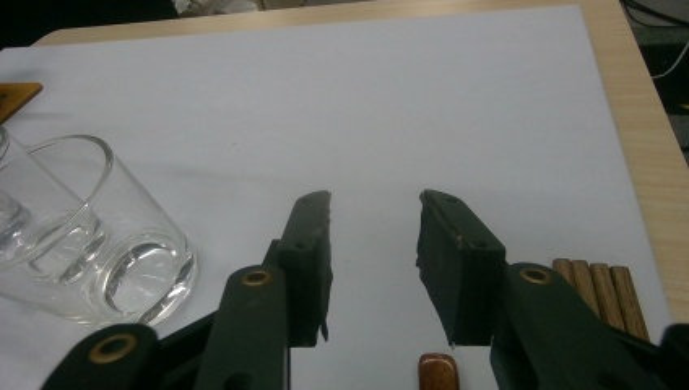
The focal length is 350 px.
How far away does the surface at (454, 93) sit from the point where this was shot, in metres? Looks like 0.261m.
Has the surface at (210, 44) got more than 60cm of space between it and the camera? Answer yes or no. no
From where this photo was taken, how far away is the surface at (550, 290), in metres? The surface at (550, 290) sits about 0.064m away.
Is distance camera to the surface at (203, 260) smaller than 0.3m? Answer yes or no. yes
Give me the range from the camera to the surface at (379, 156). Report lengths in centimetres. 23.7cm, roughly.
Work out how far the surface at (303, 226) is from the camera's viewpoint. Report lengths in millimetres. The surface at (303, 226) sits about 85mm away.
